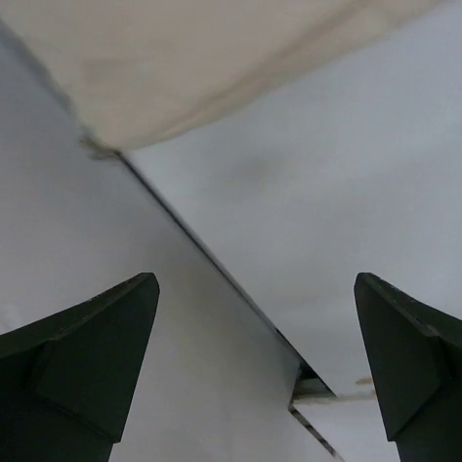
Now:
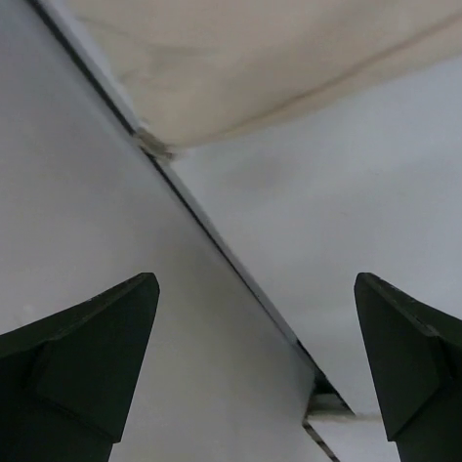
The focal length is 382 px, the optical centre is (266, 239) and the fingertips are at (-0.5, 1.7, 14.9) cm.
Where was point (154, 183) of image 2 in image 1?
[128, 183]
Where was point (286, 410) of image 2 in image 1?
[273, 396]
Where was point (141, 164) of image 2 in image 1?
[112, 166]
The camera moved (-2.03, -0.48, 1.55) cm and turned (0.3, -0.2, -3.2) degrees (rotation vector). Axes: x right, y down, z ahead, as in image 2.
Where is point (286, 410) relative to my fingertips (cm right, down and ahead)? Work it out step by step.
Same point in image 1: (273, 396)
Lens distortion: small
With the camera's turn undone = (273, 396) rotated by (-0.3, 0.2, 3.2) degrees = (265, 399)
Parallax in x = 265 - 286 = -21 px
Pixels from centre = 265 - 266 = -1 px
Depth = (focal length * move right - pixels from centre * move ahead) / parallax = (382 * (-2.03) - (-1) * 1.55) / (-21) = (-775.46 - (-1.55)) / (-21) = -773.91 / (-21) = 36.9 cm
Right of the camera = (x - centre x) * depth / focal length = (286 - 266) * 36.9 / 382 = 1.9 cm
Down from the camera = (y - centre y) * depth / focal length = (410 - 239) * 36.9 / 382 = 16.5 cm
Offset = (right, down, depth) - fingertips = (1.9, 16.5, 36.9) - (-0.5, 1.7, 14.9) = (2.4, 14.8, 22.0) cm
Between the fingers? no
